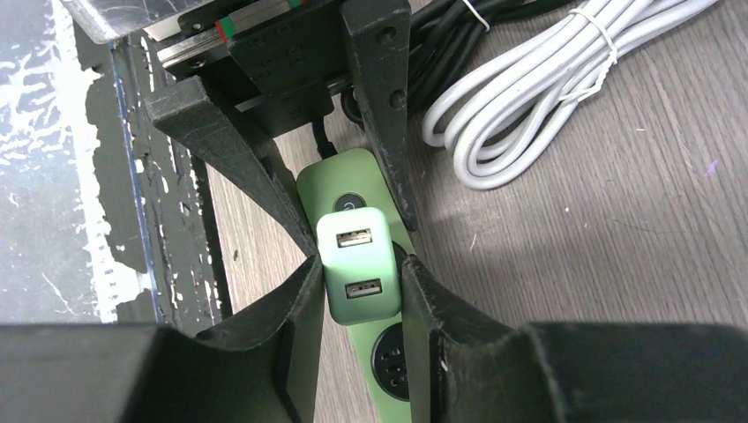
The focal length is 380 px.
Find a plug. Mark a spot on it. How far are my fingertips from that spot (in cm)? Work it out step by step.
Where the fingertips would meet: at (361, 262), depth ≈ 14.9 cm
Plug: at (354, 240), depth ≈ 13.4 cm
Forward = object depth − fingertip depth = 13.4 − 14.9 = -1.5 cm
Right of the fingertips ≈ -0.2 cm
Down from the fingertips ≈ -1.0 cm
Total distance = √(forward² + right² + down²) = √((-1.5)² + (-0.2)² + (-1.0)²) = 1.8 cm
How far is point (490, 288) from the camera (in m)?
0.209
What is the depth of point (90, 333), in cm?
3.3
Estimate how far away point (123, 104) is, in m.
0.320
